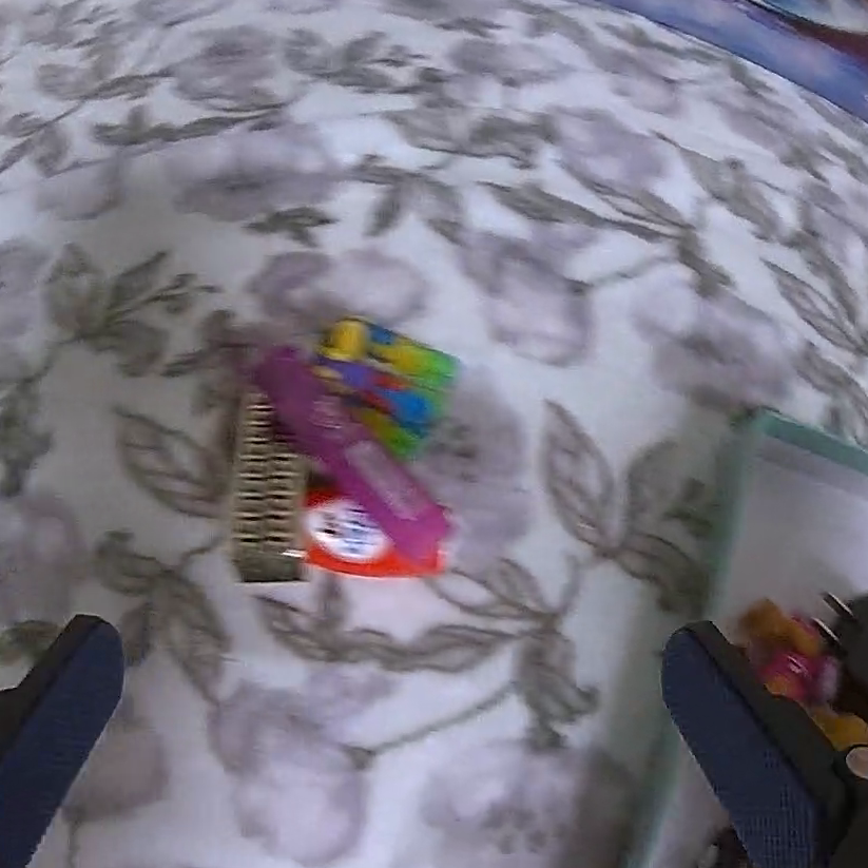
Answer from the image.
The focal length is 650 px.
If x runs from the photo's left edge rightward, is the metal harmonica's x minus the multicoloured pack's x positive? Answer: no
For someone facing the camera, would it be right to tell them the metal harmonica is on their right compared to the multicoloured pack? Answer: yes
